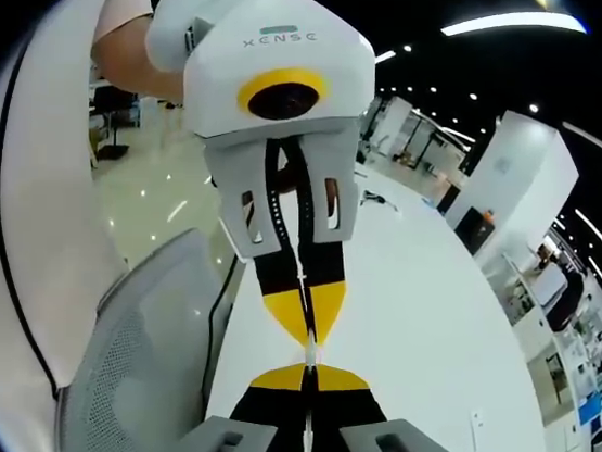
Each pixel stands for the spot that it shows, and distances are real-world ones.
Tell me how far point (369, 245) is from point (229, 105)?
0.70m

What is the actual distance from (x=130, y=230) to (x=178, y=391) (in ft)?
6.97

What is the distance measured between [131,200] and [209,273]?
2.48 metres

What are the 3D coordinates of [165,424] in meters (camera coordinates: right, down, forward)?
(-0.172, 0.233, 0.161)

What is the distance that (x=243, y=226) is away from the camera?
0.402ft

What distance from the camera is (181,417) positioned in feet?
0.63

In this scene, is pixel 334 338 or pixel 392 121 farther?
pixel 392 121

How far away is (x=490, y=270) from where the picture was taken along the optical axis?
193.8 centimetres

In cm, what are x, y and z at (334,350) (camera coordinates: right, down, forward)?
(6.1, 22.7, 37.3)

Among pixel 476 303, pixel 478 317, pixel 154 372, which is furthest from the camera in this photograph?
pixel 476 303

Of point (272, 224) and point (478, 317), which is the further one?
point (478, 317)

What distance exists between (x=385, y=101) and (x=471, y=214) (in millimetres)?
4146

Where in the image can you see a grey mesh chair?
[133,354]

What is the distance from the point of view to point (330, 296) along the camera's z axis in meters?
0.13

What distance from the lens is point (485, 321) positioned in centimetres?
62.0

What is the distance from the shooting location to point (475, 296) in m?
0.74

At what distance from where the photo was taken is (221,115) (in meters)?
0.08

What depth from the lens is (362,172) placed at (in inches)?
57.37
